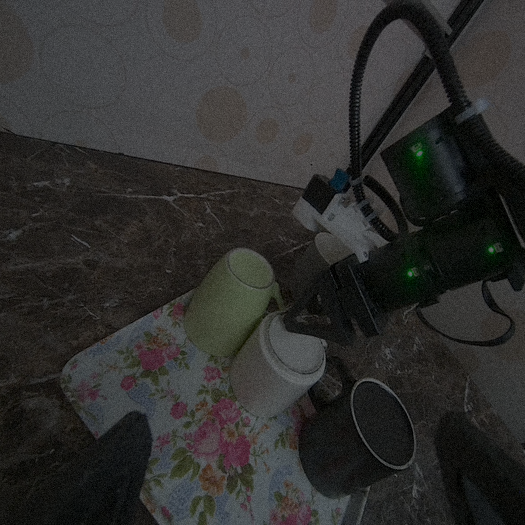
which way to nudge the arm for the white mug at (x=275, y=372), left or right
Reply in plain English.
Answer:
With the gripper as reference, the white mug at (x=275, y=372) sits to the left.
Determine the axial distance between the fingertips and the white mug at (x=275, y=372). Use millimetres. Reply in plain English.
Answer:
The forward distance from the fingertips along the gripper's pointing direction to the white mug at (x=275, y=372) is 146 mm.
